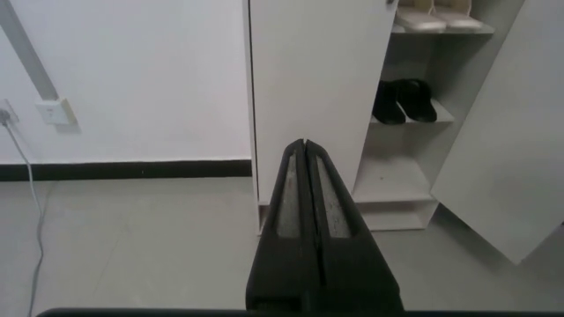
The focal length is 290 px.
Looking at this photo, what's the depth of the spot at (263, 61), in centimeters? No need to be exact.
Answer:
The camera is 54cm from the spot at (263, 61).
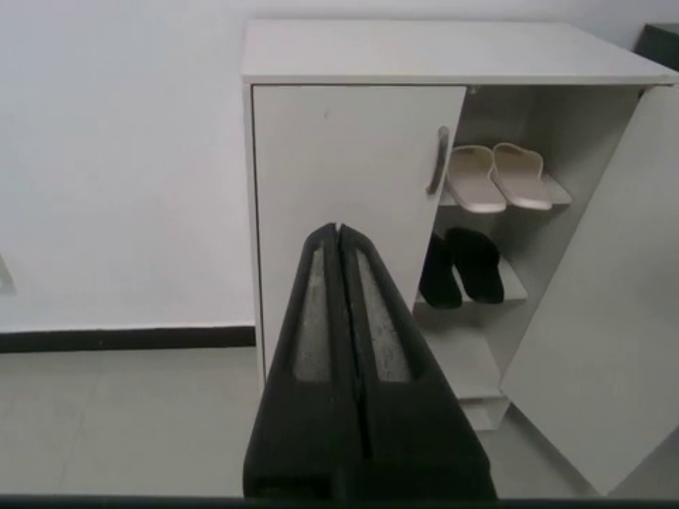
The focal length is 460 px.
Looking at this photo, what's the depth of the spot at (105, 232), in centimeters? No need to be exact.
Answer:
The camera is 96cm from the spot at (105, 232).
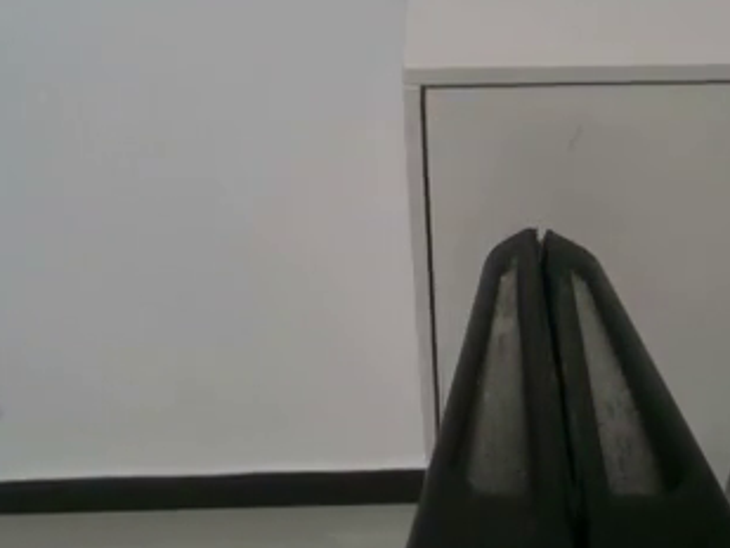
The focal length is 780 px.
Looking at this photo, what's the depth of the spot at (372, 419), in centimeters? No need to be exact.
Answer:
The camera is 106cm from the spot at (372, 419).
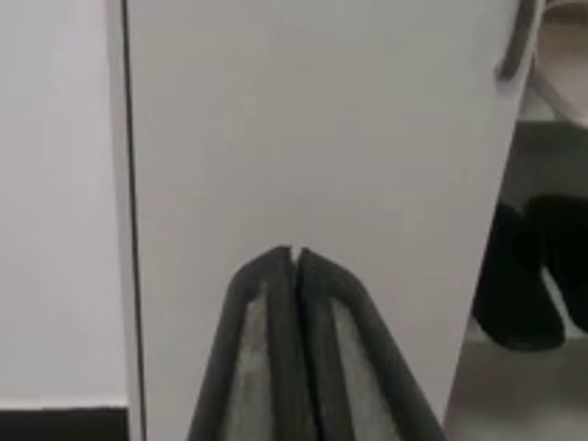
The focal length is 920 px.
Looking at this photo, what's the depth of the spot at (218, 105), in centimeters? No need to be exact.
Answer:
The camera is 59cm from the spot at (218, 105).
